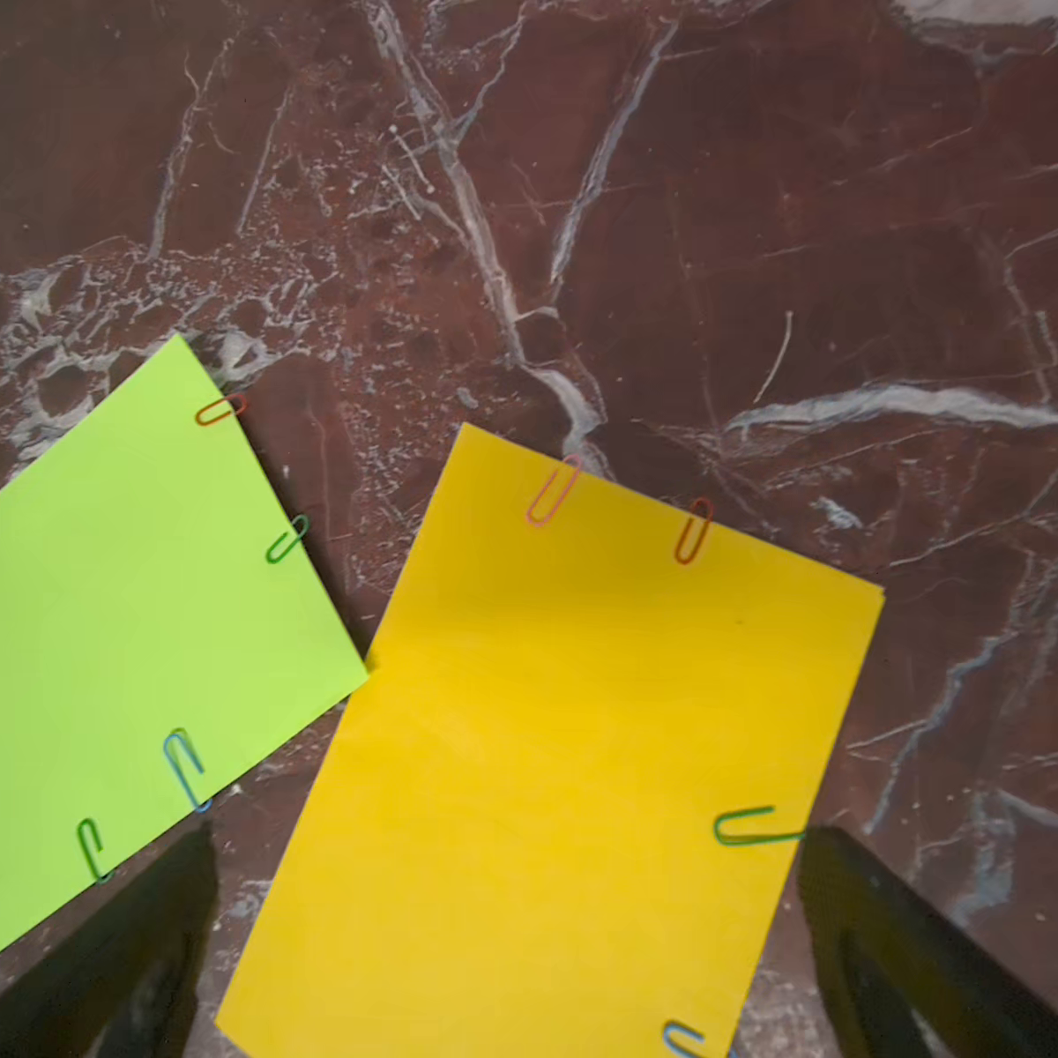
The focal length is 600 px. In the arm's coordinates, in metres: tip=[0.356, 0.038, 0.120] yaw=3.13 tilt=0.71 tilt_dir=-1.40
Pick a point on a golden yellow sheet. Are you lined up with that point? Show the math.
Golden yellow sheet: pixel (546, 733)
Where the gripper would land if lowered vertically: (558, 762)
Gap right in the image ≈ -0.004 m
Gap up in the image ≈ 0.009 m
Image right, in the arm's axes = (cos(yaw), sin(yaw)) = (cos(3.13), sin(3.13)) = (-1.000, 0.012)
Image up, in the arm's axes = (-sin(yaw), cos(yaw)) = (-0.012, -1.000)
Move = gap right × image right + gap up × image up = -0.004 × (-1.000, 0.012) + 0.009 × (-0.012, -1.000) = (0.004, -0.009) m
New position = tip + move = (0.356, 0.038) + (0.004, -0.009) = (0.360, 0.029) m
Distance to move = √(0.004² + (-0.009)²) = 0.010 m
Lined up (within 0.02 m)? 0.010 < 0.02, so yes
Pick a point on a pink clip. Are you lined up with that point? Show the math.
Pink clip: pixel (554, 491)
Where the gripper would land if lowered vertically: (558, 762)
Gap right in the image ≈ -0.001 m
Gap up in the image ≈ 0.086 m
Image right, in the arm's axes = (cos(yaw), sin(yaw)) = (cos(3.13), sin(3.13)) = (-1.000, 0.012)
Image up, in the arm's axes = (-sin(yaw), cos(yaw)) = (-0.012, -1.000)
Move = gap right × image right + gap up × image up = -0.001 × (-1.000, 0.012) + 0.086 × (-0.012, -1.000) = (0.000, -0.086) m
New position = tip + move = (0.356, 0.038) + (0.000, -0.086) = (0.356, -0.048) m
Distance to move = √(0.000² + (-0.086)²) = 0.086 m
Lined up (within 0.02 m)? 0.086 ≥ 0.02, so no
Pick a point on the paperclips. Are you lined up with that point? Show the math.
Paperclips: pixel (219, 409)
Where the gripper would land if lowered vertically: (558, 762)
Gap right in the image ≈ -0.136 m
Gap up in the image ≈ 0.122 m
Image right, in the arm's axes = (cos(yaw), sin(yaw)) = (cos(3.13), sin(3.13)) = (-1.000, 0.012)
Image up, in the arm's axes = (-sin(yaw), cos(yaw)) = (-0.012, -1.000)
Move = gap right × image right + gap up × image up = -0.136 × (-1.000, 0.012) + 0.122 × (-0.012, -1.000) = (0.135, -0.124) m
New position = tip + move = (0.356, 0.038) + (0.135, -0.124) = (0.491, -0.086) m
Distance to move = √(0.135² + (-0.124)²) = 0.183 m
Lined up (within 0.02 m)? 0.183 ≥ 0.02, so no
